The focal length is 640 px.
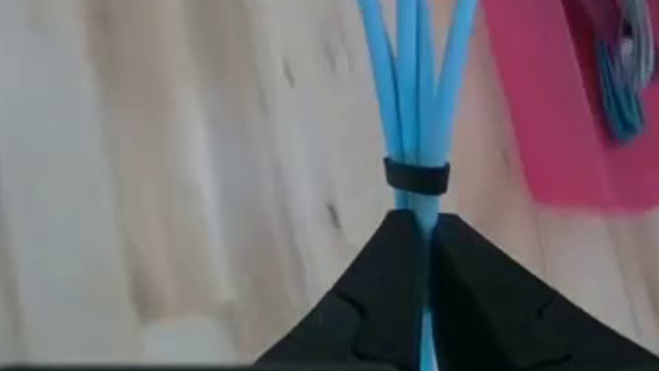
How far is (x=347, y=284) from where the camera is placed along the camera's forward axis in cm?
7.8

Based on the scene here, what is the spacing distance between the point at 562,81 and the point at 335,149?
12.3 centimetres

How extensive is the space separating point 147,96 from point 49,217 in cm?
6.8

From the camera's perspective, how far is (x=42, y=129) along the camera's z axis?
0.283 meters

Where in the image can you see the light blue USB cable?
(394,8)

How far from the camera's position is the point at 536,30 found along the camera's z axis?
1.086 ft

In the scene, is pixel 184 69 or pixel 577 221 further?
pixel 577 221

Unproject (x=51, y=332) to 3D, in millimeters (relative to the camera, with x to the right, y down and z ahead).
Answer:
(-115, 61, 277)

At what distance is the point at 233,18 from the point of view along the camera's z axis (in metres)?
0.317

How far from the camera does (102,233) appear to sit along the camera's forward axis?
28.7 cm

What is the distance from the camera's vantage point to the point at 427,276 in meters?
0.086

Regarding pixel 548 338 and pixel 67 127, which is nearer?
pixel 548 338

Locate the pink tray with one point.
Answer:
[597, 147]

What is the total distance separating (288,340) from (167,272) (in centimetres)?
23.9

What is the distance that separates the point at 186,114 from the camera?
0.304m

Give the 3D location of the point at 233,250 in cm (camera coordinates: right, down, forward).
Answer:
(-4.4, 3.0, 30.5)

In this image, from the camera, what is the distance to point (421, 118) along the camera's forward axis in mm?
107

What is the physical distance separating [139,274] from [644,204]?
242mm

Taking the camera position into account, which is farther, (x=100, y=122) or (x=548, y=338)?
(x=100, y=122)
